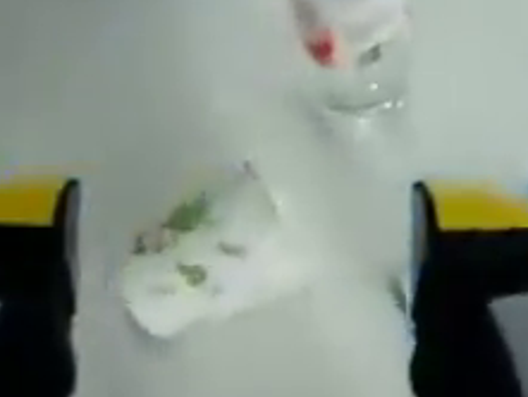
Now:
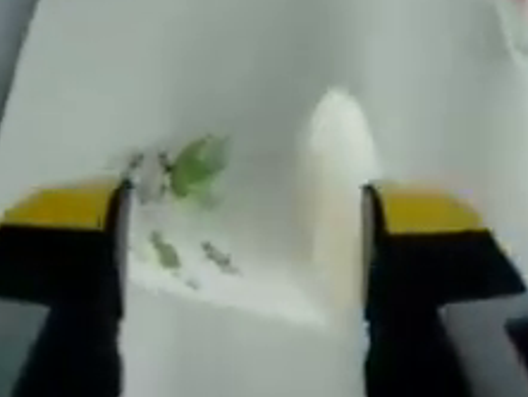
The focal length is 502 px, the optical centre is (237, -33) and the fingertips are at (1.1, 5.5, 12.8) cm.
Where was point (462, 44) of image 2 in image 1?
[289, 117]
